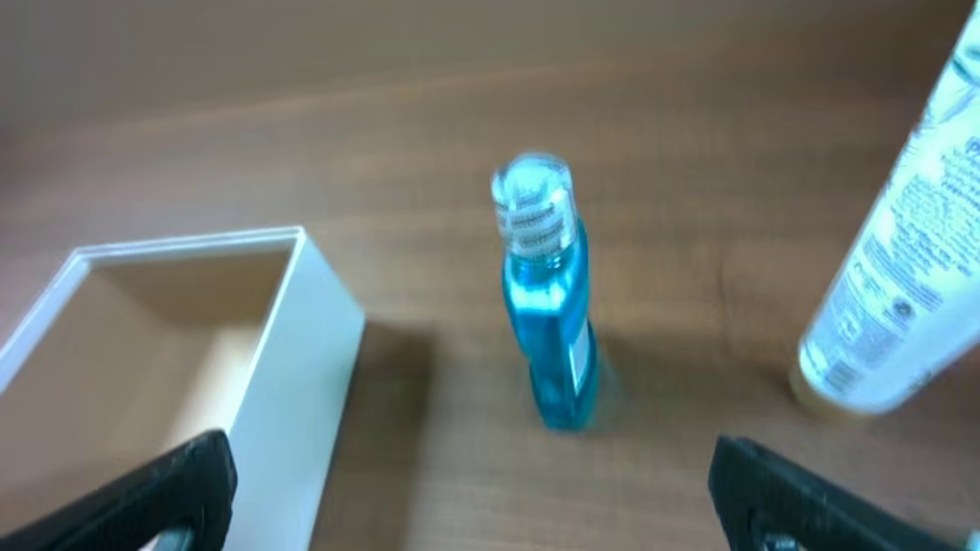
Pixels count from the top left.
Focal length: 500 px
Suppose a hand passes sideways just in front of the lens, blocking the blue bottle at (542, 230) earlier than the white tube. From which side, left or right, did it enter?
left
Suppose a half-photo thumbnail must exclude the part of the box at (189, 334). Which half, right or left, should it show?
right
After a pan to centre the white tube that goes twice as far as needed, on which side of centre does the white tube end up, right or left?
left
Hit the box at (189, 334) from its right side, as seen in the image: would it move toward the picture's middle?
no
